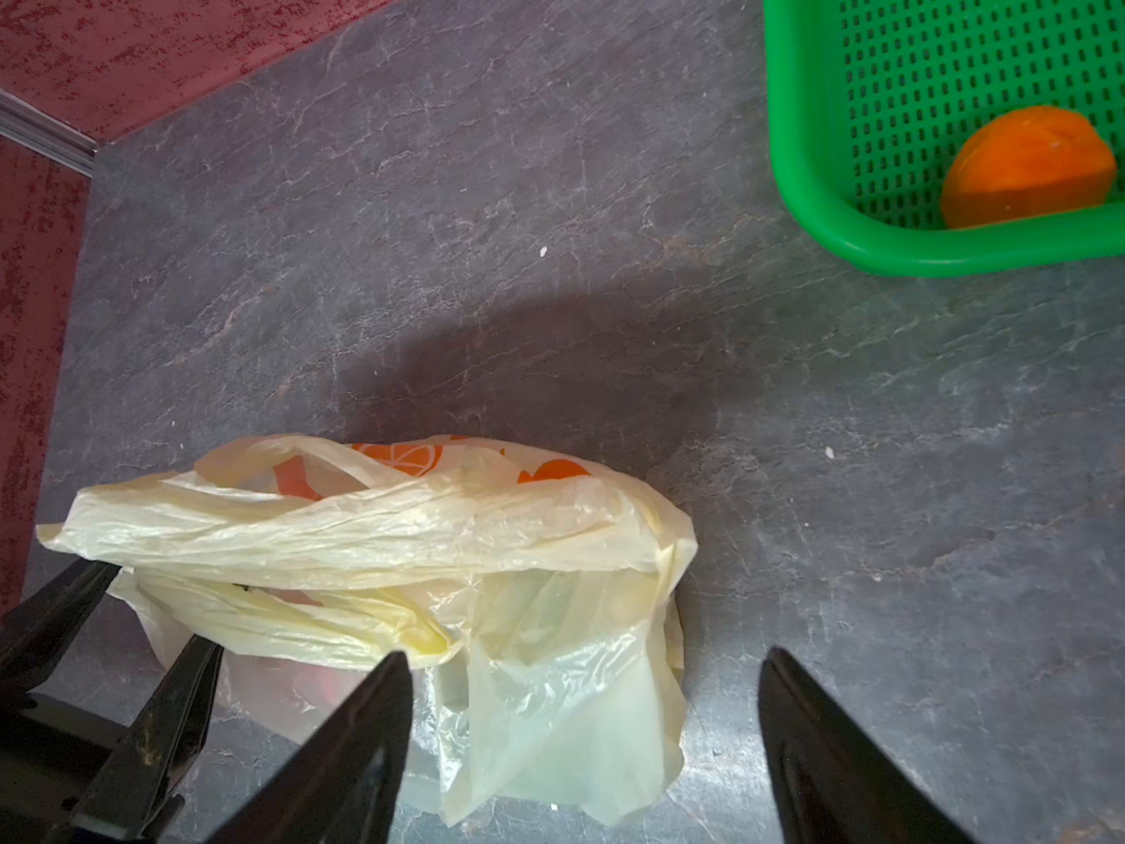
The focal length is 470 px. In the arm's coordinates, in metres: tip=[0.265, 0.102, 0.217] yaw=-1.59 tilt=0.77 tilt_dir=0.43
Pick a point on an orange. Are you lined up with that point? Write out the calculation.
Orange: pixel (1034, 165)
Going straight down, the gripper lands at: (708, 570)
Error right in the picture ≈ 0.160 m
Error up in the picture ≈ 0.172 m
Picture right, in the arm's axes = (cos(yaw), sin(yaw)) = (cos(-1.59), sin(-1.59)) = (-0.019, -1.000)
Picture up, in the arm's axes = (-sin(yaw), cos(yaw)) = (1.000, -0.019)
Move = error right × picture right + error up × picture up = 0.160 × (-0.019, -1.000) + 0.172 × (1.000, -0.019) = (0.169, -0.163) m
Goal = tip + move = (0.265, 0.102) + (0.169, -0.163) = (0.434, -0.061) m
Length of the move = √(0.169² + (-0.163)²) = 0.235 m
Lined up (within 0.02 m)? 0.235 ≥ 0.02, so no
